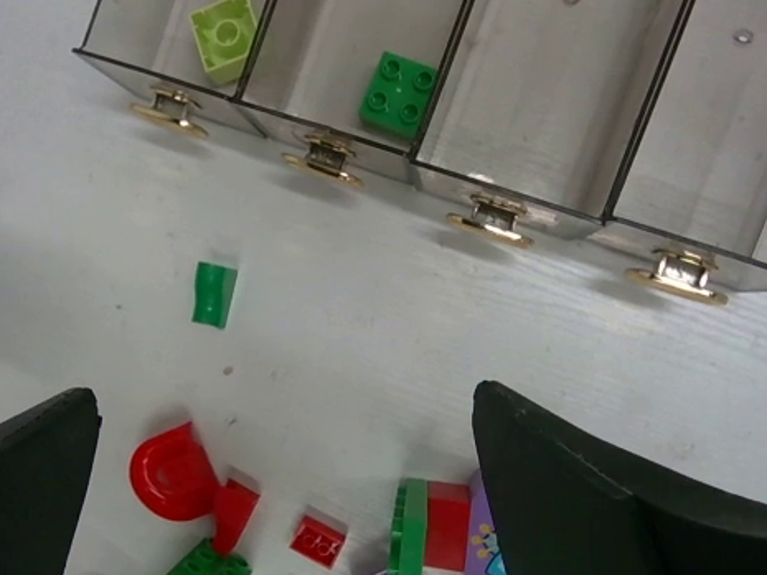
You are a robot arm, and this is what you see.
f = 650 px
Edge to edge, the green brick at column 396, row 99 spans 1in.
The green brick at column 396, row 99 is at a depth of 12in.
